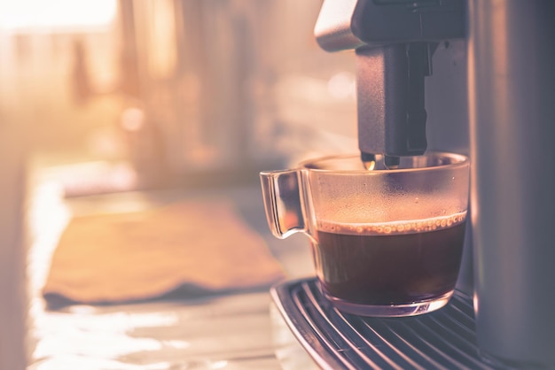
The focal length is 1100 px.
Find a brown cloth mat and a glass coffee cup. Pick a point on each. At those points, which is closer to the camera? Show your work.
Brown cloth mat: at (160, 253), depth ≈ 84.9 cm
Glass coffee cup: at (376, 228), depth ≈ 53.4 cm
Compare the depths: 53.4 < 84.9
Closer to the camera: glass coffee cup
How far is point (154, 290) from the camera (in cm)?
72.3
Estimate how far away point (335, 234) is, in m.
0.55
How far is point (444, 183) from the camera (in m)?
0.54
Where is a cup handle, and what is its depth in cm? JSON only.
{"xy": [284, 202], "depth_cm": 56.7}
